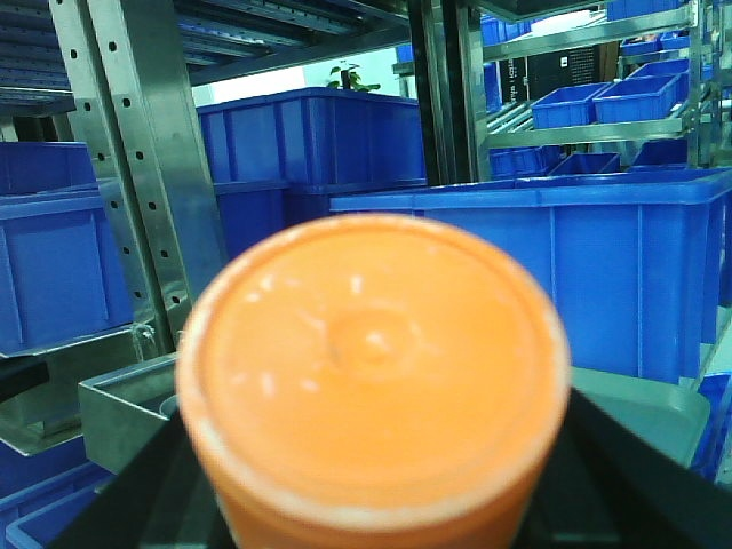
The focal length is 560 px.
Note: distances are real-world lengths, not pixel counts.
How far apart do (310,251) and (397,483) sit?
0.125 ft

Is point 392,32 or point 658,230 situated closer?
point 658,230

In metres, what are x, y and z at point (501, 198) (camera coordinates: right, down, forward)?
(0.118, -0.050, 0.490)

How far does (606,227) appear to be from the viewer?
1.471ft

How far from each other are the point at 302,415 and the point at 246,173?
0.885m

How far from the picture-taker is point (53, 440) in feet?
2.157

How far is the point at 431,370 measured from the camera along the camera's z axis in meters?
0.079

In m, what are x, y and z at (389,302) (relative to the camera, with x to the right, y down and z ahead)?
(0.004, 0.007, 0.085)

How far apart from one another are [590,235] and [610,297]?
0.054m

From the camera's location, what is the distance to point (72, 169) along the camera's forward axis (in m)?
1.331

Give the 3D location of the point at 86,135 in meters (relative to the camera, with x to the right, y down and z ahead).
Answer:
(-0.290, -0.125, 0.593)

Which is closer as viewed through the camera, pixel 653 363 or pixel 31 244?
pixel 653 363

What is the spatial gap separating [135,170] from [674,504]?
0.571m

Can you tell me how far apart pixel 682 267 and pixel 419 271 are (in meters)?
0.406

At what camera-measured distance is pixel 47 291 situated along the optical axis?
643 millimetres

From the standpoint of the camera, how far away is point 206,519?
0.079 meters

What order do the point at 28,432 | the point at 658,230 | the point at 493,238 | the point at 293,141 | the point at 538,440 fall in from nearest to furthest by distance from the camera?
the point at 538,440 < the point at 658,230 < the point at 493,238 < the point at 28,432 < the point at 293,141

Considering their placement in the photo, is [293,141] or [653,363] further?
[293,141]

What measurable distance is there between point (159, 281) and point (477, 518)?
0.589 meters

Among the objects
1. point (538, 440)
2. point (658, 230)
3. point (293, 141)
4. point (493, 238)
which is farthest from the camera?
point (293, 141)

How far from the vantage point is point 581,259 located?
0.469 metres

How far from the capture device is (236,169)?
927 mm

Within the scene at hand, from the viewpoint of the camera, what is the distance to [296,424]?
0.241ft
